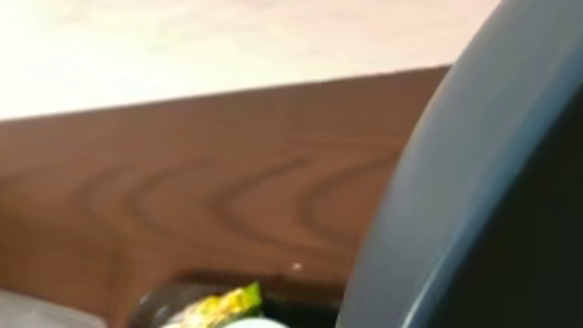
Where along the depth axis is the spot at pixel (322, 113), counting from the camera? Round it.
Roughly 52 centimetres from the viewpoint.
Camera-wise, the spot at pixel (61, 168) or the spot at pixel (348, 256), which is closer?
The spot at pixel (348, 256) is the nearer one.
In the actual world, the spot at pixel (117, 139) is how far from the spot at pixel (61, 168)? Round it.
approx 9 centimetres
Can you tell how far the spot at pixel (47, 57) is from the camera? Round it.
Close to 60 centimetres.
is the spot at pixel (117, 139) closer than 30 centimetres to the camera
No.
What depth does the camera see the spot at pixel (286, 53) at? Round it.
Maybe 50 centimetres.
